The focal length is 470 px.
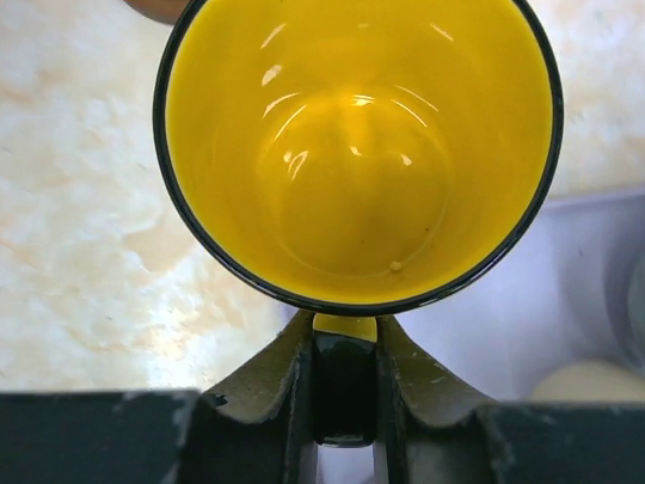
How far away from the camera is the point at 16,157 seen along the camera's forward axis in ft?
0.861

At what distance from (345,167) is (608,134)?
0.565ft

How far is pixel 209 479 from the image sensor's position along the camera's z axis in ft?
0.126

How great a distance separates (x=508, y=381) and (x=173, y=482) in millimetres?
243

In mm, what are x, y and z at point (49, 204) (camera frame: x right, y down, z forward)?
(-149, -20, 261)

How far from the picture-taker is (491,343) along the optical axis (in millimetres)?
242

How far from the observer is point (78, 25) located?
0.860 feet

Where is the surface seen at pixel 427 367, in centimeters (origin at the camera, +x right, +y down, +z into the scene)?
(2.1, 2.5, 9.0)

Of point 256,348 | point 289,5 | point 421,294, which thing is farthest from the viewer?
point 256,348

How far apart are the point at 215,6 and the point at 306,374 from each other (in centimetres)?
8.7

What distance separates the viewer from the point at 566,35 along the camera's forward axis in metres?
0.247

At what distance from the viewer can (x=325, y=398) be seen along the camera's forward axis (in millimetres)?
113

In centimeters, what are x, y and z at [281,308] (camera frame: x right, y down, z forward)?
(-2.2, 3.6, 25.3)

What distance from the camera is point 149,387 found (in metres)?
0.256

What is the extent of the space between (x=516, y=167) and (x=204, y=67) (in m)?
0.081

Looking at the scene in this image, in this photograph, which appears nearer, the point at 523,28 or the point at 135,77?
the point at 523,28

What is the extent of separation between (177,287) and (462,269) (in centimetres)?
19.1

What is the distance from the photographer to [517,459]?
1.21 inches

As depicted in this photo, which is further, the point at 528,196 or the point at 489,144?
the point at 489,144

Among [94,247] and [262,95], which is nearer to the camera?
[262,95]

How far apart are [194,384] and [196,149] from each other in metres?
0.172

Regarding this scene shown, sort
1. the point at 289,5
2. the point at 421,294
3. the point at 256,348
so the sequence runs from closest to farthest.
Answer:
the point at 421,294 < the point at 289,5 < the point at 256,348

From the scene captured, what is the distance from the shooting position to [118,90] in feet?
0.853
